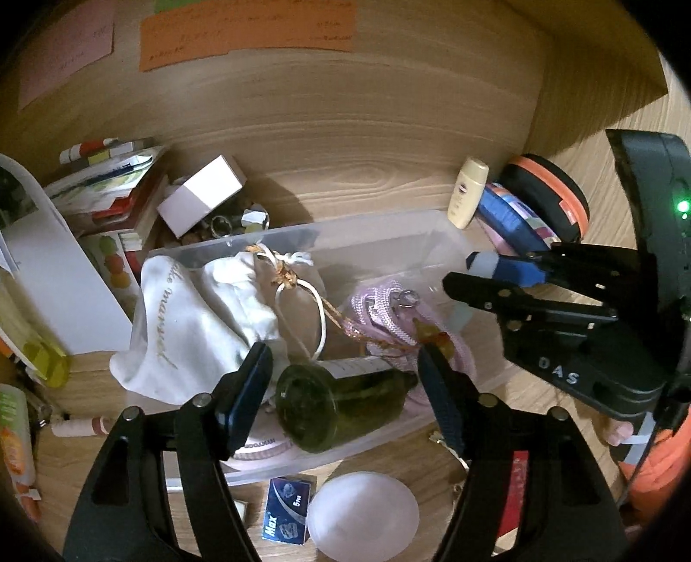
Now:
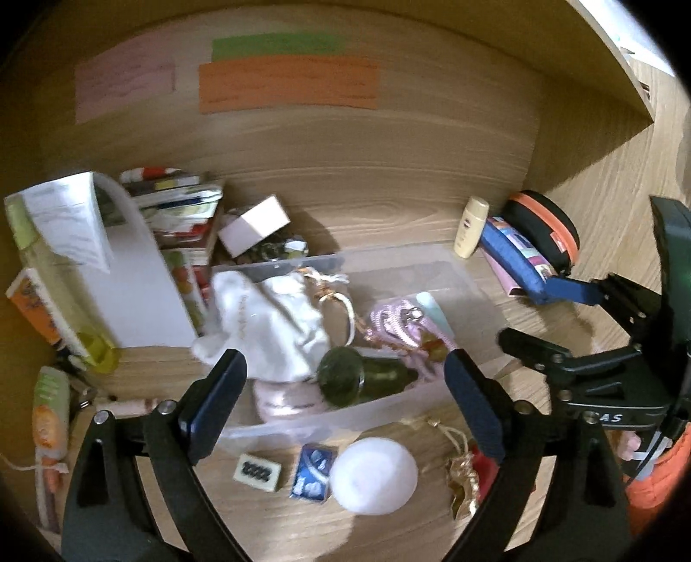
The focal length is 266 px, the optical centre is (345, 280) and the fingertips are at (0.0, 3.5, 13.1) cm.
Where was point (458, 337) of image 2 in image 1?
[466, 329]
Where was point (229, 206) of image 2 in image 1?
[175, 175]
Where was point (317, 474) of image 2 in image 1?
[291, 512]
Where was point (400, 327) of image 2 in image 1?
[390, 317]
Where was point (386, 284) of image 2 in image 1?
[370, 261]
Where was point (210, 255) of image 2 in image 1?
[148, 237]
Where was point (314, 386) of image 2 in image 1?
[272, 415]
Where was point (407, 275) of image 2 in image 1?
[395, 249]
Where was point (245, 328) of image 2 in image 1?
[164, 339]
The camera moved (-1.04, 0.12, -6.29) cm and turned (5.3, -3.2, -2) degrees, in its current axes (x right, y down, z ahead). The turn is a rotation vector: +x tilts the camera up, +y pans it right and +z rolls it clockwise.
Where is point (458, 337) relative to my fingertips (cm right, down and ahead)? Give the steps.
Same point in image 1: (466, 329)
Lens distortion: too large to triangulate
Estimated depth ≈ 28.5 cm
Right of the camera ≈ 13.1 cm
Down from the camera ≈ 6.7 cm
From the fingertips = (right, down, depth) - fingertips = (13.1, 6.7, 28.5) - (0.0, 3.5, 13.1) = (13.1, 3.2, 15.4) cm
Would the fingertips close on that exact spot? no
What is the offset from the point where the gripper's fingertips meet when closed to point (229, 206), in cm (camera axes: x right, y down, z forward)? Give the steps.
Same point in image 1: (175, 175)
Lens distortion: too large to triangulate
Estimated depth ≈ 30.1 cm
Right of the camera ≈ -14.6 cm
Down from the camera ≈ -9.2 cm
From the fingertips = (right, down, depth) - fingertips = (-14.6, -9.2, 30.1) - (0.0, 3.5, 13.1) = (-14.6, -12.7, 17.0) cm
Would the fingertips close on that exact spot? no
